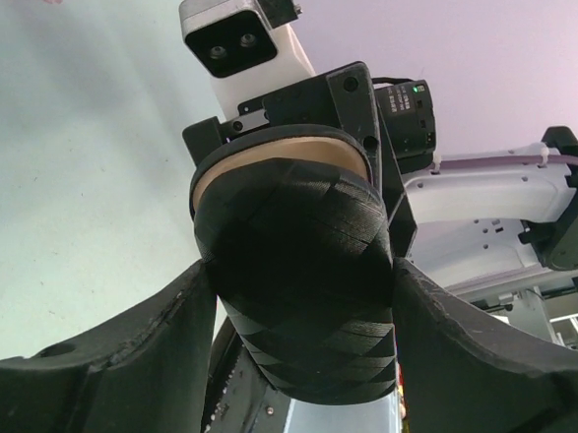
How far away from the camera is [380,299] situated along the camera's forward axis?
13.5cm

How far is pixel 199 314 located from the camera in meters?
0.111

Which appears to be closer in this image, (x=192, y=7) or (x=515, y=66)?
(x=192, y=7)

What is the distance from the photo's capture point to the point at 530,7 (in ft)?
2.051

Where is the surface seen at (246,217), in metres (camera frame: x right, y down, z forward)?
(-0.011, 0.000, 0.117)

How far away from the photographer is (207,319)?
0.395 feet

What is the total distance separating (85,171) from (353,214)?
326mm

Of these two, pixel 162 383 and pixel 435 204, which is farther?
pixel 435 204

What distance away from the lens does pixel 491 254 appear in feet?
1.447

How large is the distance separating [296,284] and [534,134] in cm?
73.5

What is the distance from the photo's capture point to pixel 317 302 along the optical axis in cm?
13.0

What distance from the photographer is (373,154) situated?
8.33 inches

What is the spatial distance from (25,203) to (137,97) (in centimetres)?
20.7

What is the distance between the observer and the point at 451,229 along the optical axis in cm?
45.8

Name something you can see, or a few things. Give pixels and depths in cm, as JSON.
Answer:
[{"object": "case", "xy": [294, 265], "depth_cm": 12.4}]

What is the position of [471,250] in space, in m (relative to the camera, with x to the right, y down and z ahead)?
(0.198, 0.037, 0.451)

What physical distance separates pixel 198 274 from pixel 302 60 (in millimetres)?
160

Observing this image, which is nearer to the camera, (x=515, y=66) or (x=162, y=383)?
(x=162, y=383)
